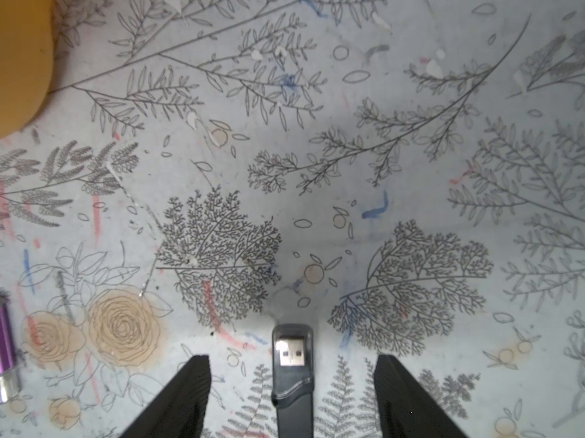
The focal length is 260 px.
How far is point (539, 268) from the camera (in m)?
0.116
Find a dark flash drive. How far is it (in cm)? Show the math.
Pixel: (292, 335)
Edge pixels: (273, 383), (314, 384)
Apparent span = √((314 - 273)² + (384 - 383)²) = 41 px
Actual span ≈ 1.9 cm
Distance from the camera = focal length × actual span / apparent span = 260 × 1.9 / 41 = 12.0 cm
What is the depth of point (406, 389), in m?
0.074
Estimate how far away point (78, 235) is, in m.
0.127
